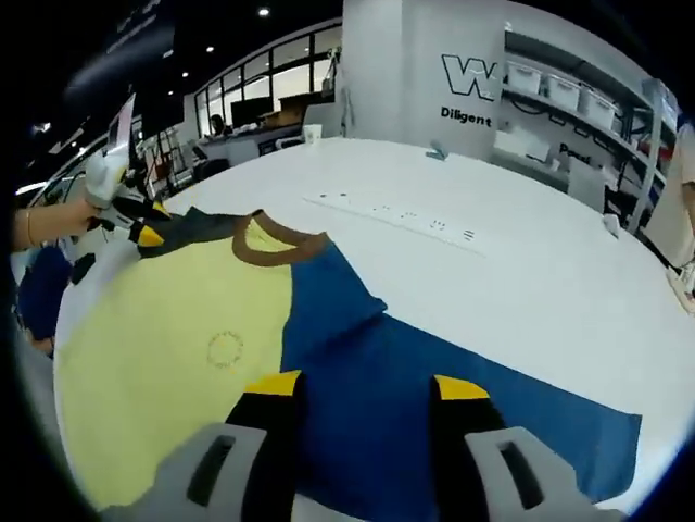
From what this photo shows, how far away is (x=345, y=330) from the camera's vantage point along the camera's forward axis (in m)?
0.156

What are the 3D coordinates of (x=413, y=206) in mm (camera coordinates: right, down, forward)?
(80, -100, 334)

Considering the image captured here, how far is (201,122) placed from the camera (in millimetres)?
3921

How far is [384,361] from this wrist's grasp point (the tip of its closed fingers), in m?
0.017

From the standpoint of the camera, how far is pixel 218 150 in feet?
6.653

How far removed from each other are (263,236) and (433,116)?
8.053 ft

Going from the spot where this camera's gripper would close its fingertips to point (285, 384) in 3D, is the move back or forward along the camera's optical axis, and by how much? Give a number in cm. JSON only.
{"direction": "back", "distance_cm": 3.5}

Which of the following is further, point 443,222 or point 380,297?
point 443,222

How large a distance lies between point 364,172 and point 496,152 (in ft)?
5.108

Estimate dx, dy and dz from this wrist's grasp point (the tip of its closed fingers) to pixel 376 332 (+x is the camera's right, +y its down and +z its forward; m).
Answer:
(0.000, -0.013, 0.032)

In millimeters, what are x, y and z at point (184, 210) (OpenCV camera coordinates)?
(-377, -132, 373)

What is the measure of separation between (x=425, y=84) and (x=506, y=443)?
8.803ft

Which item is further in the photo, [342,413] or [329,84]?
[329,84]

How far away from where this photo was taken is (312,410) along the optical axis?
4.63 inches

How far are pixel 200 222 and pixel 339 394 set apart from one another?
0.324 meters

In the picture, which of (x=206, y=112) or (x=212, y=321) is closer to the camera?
(x=212, y=321)

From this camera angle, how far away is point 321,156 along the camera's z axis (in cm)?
60.3

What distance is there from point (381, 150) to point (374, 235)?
0.517 metres

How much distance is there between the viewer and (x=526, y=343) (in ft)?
0.498

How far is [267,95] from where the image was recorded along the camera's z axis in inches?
121.90

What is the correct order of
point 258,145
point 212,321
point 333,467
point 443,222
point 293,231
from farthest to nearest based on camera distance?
point 258,145
point 443,222
point 293,231
point 212,321
point 333,467

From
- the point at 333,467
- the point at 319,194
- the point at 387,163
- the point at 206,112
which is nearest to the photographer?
the point at 333,467

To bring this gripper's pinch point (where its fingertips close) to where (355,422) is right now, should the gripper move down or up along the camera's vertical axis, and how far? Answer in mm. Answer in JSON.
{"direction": "down", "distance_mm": 32}

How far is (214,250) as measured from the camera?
0.245 m

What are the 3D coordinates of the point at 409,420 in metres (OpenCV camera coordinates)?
(0.029, 0.088, 0.114)

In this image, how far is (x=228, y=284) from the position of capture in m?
0.201

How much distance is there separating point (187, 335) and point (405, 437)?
0.186 m
